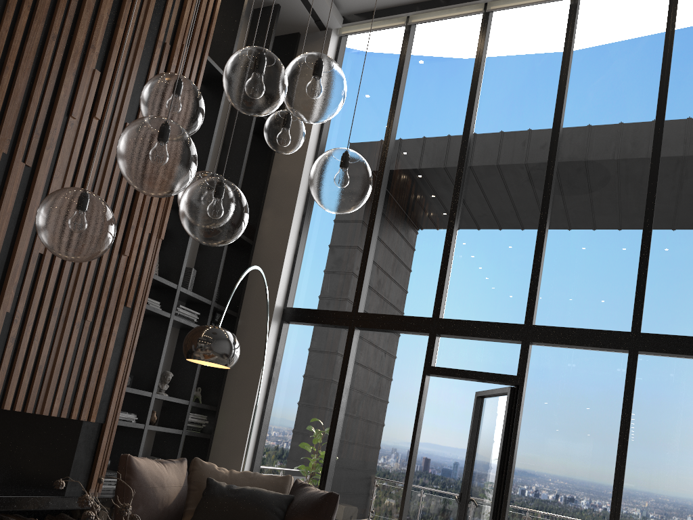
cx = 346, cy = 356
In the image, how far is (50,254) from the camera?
4.14 m

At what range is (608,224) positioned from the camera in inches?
205

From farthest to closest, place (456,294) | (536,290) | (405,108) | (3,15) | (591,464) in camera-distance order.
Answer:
1. (405,108)
2. (456,294)
3. (536,290)
4. (591,464)
5. (3,15)

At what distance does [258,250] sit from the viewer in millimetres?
6480

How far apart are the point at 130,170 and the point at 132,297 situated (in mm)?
3296

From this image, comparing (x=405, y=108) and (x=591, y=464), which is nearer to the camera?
(x=591, y=464)

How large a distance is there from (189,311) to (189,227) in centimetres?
393

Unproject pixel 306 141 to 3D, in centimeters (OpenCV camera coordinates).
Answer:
(-44, -237, 653)

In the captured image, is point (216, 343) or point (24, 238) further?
point (24, 238)

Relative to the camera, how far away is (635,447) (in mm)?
4751

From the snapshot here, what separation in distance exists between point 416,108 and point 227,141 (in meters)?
2.06

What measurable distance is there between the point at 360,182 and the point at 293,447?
431 cm

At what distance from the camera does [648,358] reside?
4.85m

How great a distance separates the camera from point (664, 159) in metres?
5.13

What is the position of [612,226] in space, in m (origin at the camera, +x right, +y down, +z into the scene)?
(2.34, -1.14, 5.20)

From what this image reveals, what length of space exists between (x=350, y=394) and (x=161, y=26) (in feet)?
11.9

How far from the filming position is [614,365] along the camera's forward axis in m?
4.95

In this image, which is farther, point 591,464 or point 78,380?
point 591,464

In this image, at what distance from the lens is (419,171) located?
6.14 m

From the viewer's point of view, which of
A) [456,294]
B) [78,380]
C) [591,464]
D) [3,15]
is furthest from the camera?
[456,294]

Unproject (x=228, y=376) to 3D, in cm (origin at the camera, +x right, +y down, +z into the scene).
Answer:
(-125, 21, 629)

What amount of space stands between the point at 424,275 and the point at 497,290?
0.74 metres

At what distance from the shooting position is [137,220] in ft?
15.7
